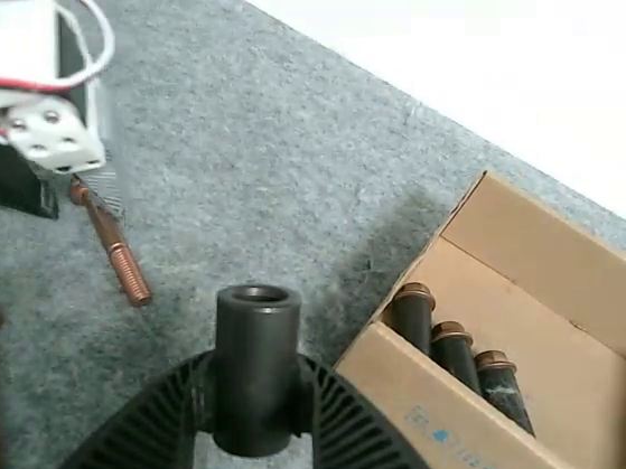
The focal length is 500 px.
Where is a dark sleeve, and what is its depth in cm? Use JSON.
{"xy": [258, 337], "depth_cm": 11.3}
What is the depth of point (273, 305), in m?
0.115
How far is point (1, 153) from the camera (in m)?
0.190
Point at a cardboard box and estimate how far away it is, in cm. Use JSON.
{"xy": [492, 442], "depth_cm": 17.0}
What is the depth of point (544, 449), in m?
0.164
